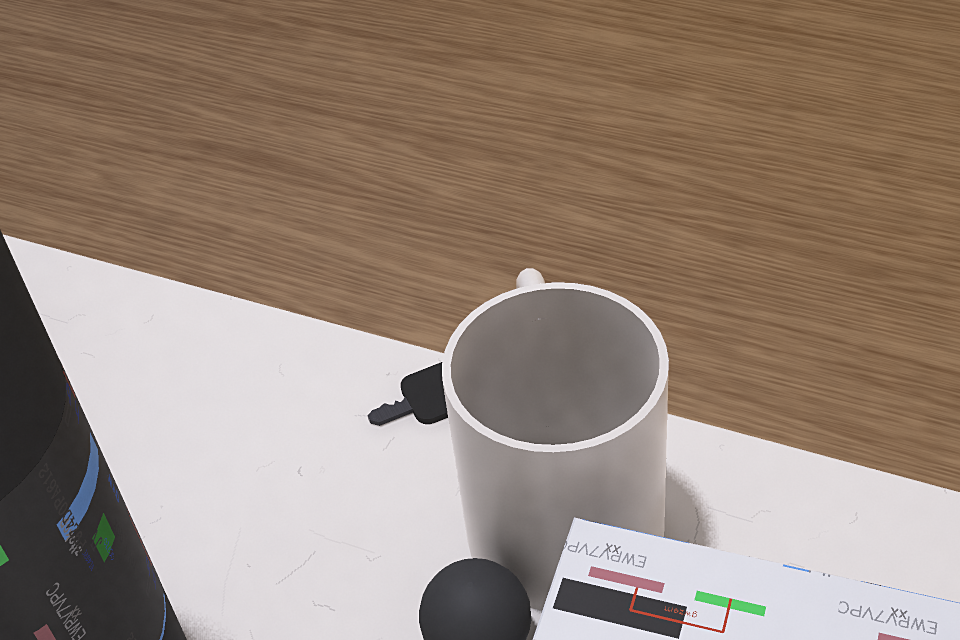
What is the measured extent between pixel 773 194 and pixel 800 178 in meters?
0.05

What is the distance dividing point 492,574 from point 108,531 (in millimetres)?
133

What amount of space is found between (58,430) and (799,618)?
0.727 ft

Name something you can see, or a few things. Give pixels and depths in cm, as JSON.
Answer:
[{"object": "mug", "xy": [555, 395], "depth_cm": 52.9}]

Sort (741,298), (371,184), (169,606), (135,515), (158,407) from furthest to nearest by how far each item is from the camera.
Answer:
(371,184) > (741,298) > (158,407) > (135,515) > (169,606)

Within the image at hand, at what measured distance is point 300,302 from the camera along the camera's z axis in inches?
73.05

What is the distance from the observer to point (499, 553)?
492 millimetres

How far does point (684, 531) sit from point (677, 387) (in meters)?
1.18

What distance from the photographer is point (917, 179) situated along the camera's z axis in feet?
6.31

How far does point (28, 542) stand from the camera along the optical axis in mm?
381

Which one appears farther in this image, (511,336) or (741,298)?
(741,298)

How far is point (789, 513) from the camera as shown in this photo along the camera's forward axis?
1.731 ft

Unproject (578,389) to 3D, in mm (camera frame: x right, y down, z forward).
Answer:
(38, 27, 525)

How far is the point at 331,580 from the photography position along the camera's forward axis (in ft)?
1.72

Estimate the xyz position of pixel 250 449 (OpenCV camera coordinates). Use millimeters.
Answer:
(-96, 54, 572)

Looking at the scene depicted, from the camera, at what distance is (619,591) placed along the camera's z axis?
1.371 feet

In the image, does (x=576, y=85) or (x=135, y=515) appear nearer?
(x=135, y=515)

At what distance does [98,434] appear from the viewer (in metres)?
0.58
